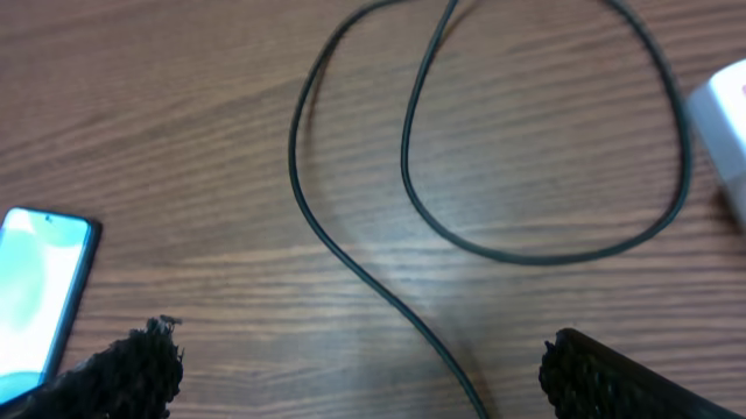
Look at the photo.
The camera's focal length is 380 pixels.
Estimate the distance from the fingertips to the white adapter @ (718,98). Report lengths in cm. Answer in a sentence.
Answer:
From the fingertips, the distance to the white adapter @ (718,98) comes to 22.8 centimetres.
